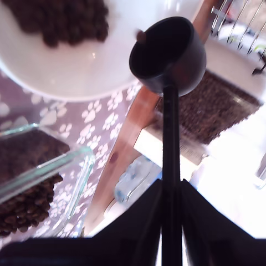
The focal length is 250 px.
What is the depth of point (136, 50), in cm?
16.7
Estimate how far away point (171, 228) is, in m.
0.10
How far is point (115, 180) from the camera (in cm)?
60.6
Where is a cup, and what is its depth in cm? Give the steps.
Position in the image: (168, 54)
Edges: (148, 28), (190, 91)
Apparent span = sqrt((190 - 148)^2 + (91 - 28)^2) = 76 px
Actual span ≈ 5.0 cm
Distance from the camera = focal length * actual span / apparent span = 250 * 5.0 / 76 = 16.4 cm
